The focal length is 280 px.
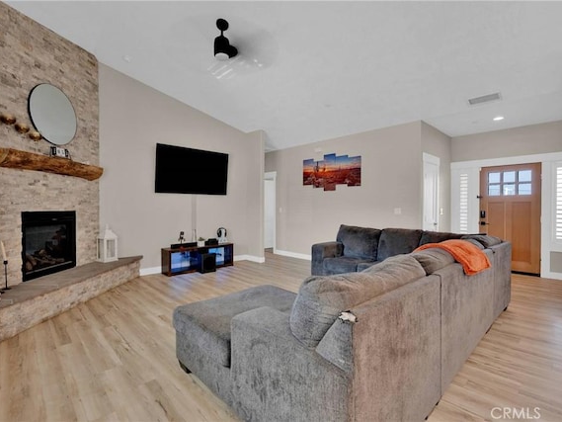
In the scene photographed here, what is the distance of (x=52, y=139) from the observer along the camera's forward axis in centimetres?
345

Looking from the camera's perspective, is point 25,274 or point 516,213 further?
point 516,213

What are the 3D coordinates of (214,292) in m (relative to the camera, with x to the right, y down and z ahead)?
(-0.91, 1.11, 3.87)

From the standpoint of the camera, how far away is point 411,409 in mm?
1410

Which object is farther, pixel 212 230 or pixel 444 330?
pixel 212 230

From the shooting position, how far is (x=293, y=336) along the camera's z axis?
1246mm

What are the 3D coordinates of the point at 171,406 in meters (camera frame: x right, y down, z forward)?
(-0.65, 1.16, 1.66)

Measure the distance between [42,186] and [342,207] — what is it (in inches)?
189

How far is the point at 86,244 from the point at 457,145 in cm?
680

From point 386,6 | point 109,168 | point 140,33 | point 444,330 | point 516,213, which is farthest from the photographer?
point 516,213

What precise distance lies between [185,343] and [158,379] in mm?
314

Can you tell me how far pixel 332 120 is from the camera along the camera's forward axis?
205 inches

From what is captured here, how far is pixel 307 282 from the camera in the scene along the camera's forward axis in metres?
1.29

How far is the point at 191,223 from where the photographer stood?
534 centimetres

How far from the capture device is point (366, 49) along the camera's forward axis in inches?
131

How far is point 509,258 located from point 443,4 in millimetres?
2667

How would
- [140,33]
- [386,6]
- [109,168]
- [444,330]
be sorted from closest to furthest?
[444,330]
[386,6]
[140,33]
[109,168]

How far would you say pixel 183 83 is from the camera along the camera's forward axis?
4552mm

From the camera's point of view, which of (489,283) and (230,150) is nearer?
(489,283)

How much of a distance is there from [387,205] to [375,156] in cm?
93

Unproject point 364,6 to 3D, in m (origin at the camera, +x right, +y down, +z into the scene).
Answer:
(0.79, -1.95, 2.74)

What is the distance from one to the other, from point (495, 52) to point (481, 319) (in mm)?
2777

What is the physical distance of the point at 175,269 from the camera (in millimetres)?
4832
